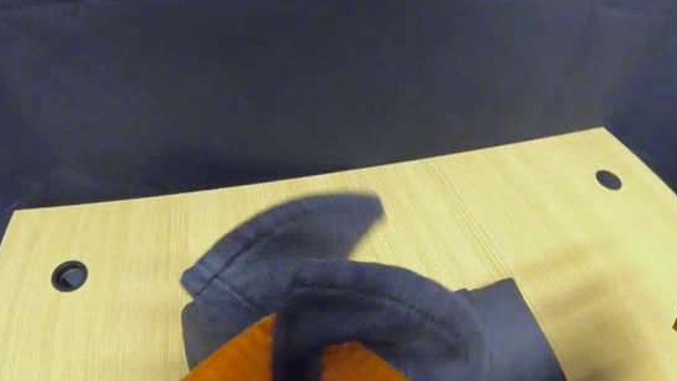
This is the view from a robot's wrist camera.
Question: Between the spot at pixel (252, 169) and the spot at pixel (260, 5), which is further from where the shot was taken?
Answer: The farther one is the spot at pixel (252, 169).

Question: Please estimate how far the spot at pixel (577, 111) lies from the spot at pixel (493, 307).
Answer: Around 50.1 centimetres, point to point.

Question: What depth would a depth sensor at the camera report for the spot at pixel (364, 106)?
Answer: I'd estimate 53.1 centimetres.

Question: Which is farther away in this picture, the spot at pixel (95, 84) or the spot at pixel (577, 111)?
Answer: The spot at pixel (577, 111) is deeper.

Question: How far is the spot at pixel (252, 169) away from the spot at pixel (596, 300)?
Answer: It's about 52.2 centimetres.

Question: I want to know how far the spot at pixel (493, 307) is from the camera.
Answer: 41.1 centimetres from the camera.

Question: distance camera the spot at pixel (596, 300)
Answer: Its depth is about 40.8 centimetres.

Question: How far apart are the spot at pixel (260, 5) and the spot at pixel (95, 84) in real space, point to point?
Answer: About 22.6 centimetres apart.

